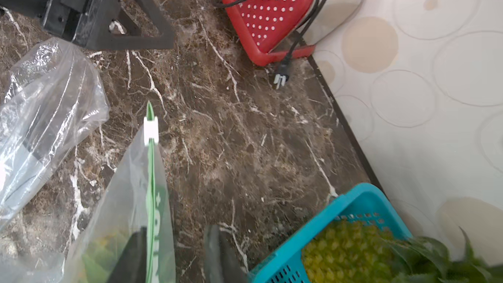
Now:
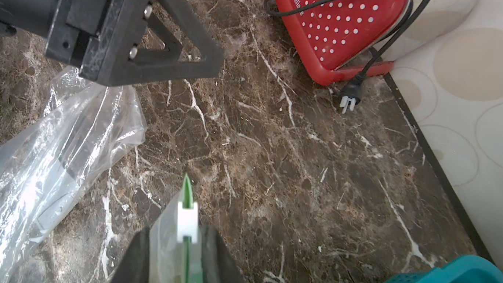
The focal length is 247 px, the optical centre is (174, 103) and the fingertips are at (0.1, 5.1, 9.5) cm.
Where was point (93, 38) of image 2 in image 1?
[83, 14]
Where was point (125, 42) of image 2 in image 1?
[106, 18]
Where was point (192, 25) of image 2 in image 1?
[153, 9]
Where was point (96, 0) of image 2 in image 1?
out of view
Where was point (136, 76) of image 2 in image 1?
[114, 44]
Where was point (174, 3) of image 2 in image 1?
out of view
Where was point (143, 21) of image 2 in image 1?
[119, 3]
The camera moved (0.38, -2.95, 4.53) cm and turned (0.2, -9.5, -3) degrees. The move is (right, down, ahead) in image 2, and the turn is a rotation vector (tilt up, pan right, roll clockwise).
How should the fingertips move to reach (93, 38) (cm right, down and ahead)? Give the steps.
Same point in image 1: (83, 14)
Lens distortion: small, but non-square pixels can throw off triangulation
Depth by eye ≈ 12.9 cm
Right of the camera ≈ -4.2 cm
Down from the camera ≈ -3.1 cm
Offset = (right, down, depth) - fingertips = (-4.2, -3.1, 12.9) - (0.1, 5.1, 9.5) = (-4.3, -8.2, 3.4) cm
Would the fingertips close on that exact spot? no
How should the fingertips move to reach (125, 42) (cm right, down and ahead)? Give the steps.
Same point in image 1: (106, 18)
Lens distortion: small, but non-square pixels can throw off triangulation
Depth by eye ≈ 12.7 cm
Right of the camera ≈ -2.5 cm
Down from the camera ≈ -2.9 cm
Offset = (right, down, depth) - fingertips = (-2.5, -2.9, 12.7) - (0.1, 5.1, 9.5) = (-2.6, -8.0, 3.2) cm
Would the fingertips close on that exact spot? no
